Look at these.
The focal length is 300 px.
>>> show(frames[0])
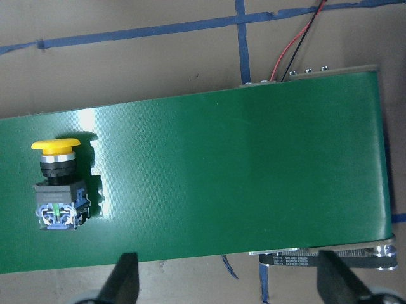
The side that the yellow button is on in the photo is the left.
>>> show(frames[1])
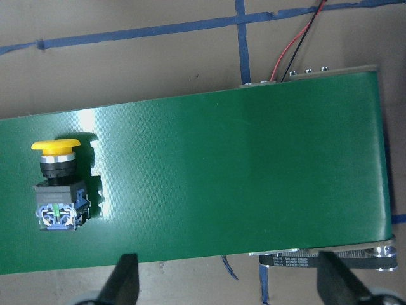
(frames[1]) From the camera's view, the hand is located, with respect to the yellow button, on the right.
